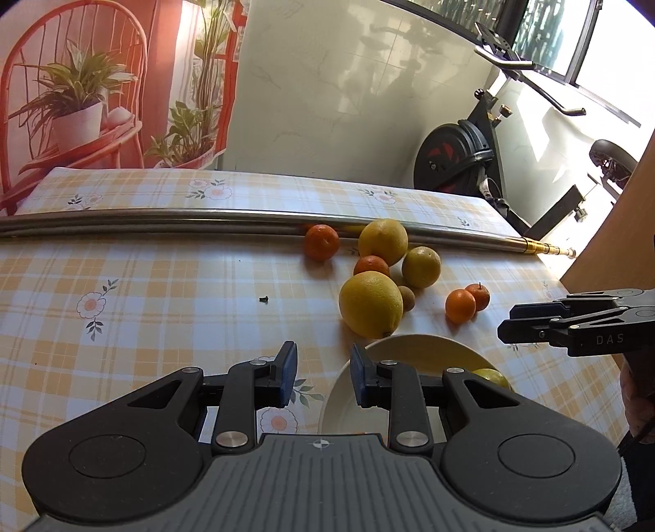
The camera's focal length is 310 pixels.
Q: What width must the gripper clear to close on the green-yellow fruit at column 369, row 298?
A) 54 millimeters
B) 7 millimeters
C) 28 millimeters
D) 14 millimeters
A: A
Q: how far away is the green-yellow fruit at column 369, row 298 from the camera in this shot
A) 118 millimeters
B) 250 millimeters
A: B
